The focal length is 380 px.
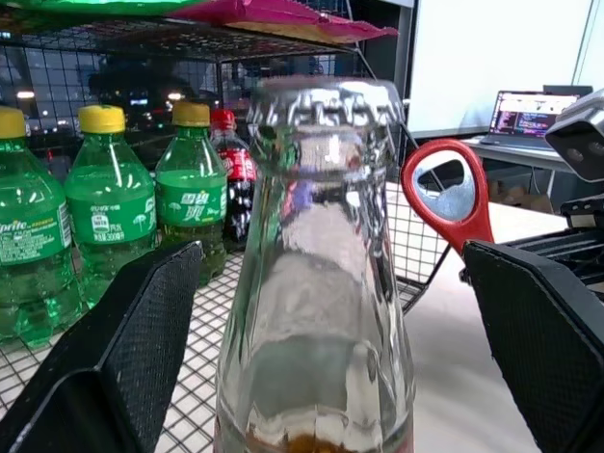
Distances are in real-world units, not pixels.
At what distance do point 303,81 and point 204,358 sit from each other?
0.744 ft

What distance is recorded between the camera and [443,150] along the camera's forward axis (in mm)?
216

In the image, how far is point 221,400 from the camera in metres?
0.100

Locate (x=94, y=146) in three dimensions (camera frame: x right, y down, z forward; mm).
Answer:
(-150, -58, 273)

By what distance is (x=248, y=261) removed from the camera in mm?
92

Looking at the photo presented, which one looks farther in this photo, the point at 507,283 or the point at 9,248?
the point at 9,248

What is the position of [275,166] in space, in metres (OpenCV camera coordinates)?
(-0.006, -0.013, 0.082)

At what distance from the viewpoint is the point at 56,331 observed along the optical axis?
276mm

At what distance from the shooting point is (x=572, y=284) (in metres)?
0.069

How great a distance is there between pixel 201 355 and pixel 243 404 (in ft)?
0.593

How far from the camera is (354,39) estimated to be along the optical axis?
11.83 inches

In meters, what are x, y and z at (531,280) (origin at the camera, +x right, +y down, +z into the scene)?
(0.044, 0.010, 0.073)

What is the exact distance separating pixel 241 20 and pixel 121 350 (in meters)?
0.195

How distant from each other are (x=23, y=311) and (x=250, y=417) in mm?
249

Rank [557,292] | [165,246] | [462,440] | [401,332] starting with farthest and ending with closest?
[165,246], [462,440], [401,332], [557,292]

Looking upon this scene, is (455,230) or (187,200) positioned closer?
(455,230)

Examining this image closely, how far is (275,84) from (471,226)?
0.549 feet

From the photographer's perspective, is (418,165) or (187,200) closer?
(418,165)

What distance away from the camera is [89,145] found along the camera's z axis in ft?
0.900

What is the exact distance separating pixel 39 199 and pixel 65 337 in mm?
233

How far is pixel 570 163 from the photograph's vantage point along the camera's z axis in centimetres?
21.0

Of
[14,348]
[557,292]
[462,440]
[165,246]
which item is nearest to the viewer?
[557,292]

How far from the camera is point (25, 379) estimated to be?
235 mm
